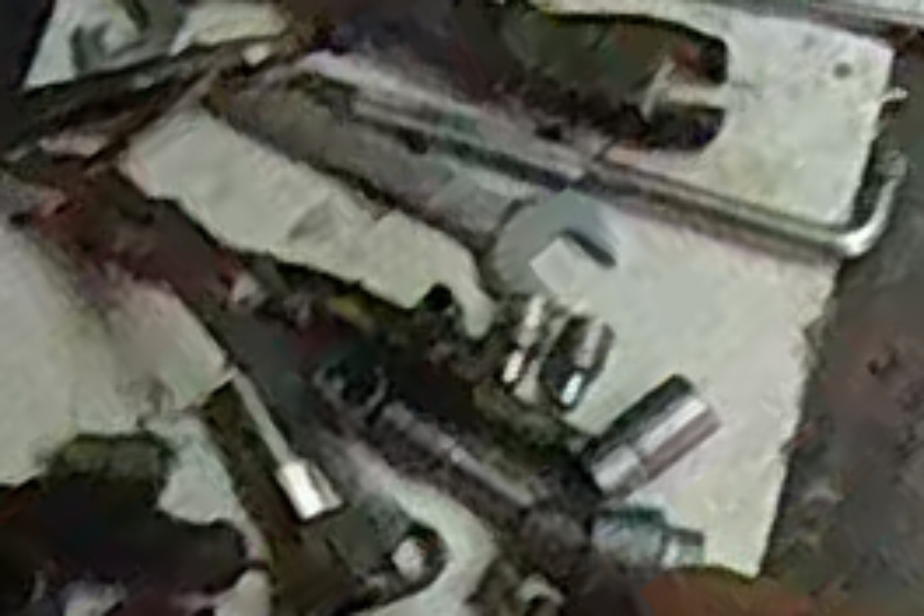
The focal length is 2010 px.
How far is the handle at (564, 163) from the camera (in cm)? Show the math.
Edges: (315, 88), (900, 190)
Real size ≈ 25.7 cm
Size in pixels = √((900 − 315)² + (190 − 88)²) = 594 px
Distance from the camera = focal length × real size / size in pixels = 2010 × 25.7 / 594 = 87.0 cm
